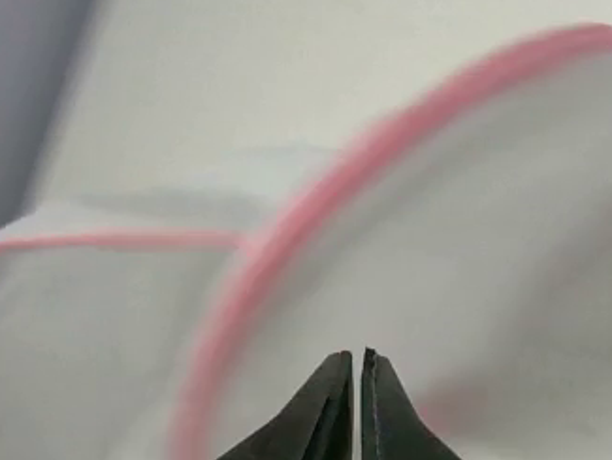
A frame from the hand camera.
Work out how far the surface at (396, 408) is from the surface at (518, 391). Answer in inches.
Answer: ~6.4 in
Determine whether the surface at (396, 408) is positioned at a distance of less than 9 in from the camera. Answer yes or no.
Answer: Yes
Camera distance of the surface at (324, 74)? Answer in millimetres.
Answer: ~398 mm
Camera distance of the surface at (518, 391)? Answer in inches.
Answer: ~10.1 in
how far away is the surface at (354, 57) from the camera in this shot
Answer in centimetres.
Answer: ~38.4 cm
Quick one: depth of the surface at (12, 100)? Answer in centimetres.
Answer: ~62.4 cm
